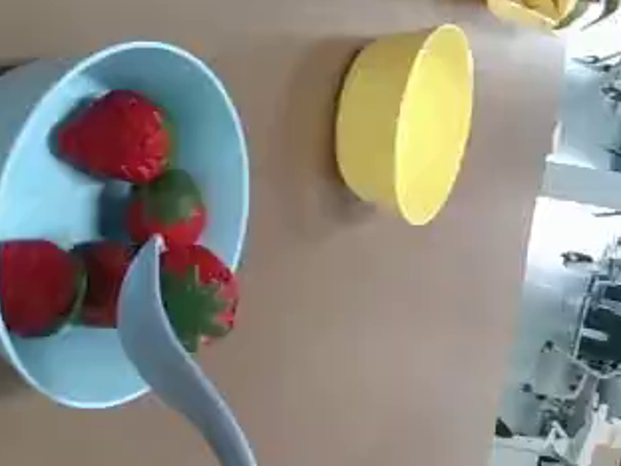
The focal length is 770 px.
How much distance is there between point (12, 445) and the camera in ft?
0.93

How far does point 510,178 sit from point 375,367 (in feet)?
1.07

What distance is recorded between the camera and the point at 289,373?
18.49 inches

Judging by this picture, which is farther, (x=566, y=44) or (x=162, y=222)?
(x=566, y=44)

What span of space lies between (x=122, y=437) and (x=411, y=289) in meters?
0.34

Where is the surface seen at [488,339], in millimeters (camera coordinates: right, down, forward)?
(212, 128, 907)

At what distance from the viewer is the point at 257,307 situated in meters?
0.42

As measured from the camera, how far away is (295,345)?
0.47m

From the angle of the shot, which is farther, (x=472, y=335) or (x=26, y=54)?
(x=472, y=335)

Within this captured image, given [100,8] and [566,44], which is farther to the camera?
[566,44]

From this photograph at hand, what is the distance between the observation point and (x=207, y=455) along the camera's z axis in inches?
15.97

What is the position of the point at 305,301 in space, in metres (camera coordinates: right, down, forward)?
(-0.003, 0.043, 0.470)

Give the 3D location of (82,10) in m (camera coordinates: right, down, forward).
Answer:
(-0.079, -0.076, 0.278)

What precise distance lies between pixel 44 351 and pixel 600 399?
5.75 m

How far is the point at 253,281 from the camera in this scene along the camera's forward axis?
414 millimetres

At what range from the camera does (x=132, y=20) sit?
30.0 cm

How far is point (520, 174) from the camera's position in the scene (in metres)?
0.86

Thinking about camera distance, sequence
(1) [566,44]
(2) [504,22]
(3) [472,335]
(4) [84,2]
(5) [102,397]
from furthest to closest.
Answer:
(1) [566,44], (3) [472,335], (2) [504,22], (4) [84,2], (5) [102,397]

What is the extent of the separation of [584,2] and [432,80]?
0.23 metres

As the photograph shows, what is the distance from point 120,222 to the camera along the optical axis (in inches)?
11.68

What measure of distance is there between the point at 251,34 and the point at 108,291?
0.16m

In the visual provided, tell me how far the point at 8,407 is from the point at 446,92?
0.35 metres

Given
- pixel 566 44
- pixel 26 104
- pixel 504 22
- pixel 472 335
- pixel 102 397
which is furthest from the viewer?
pixel 566 44
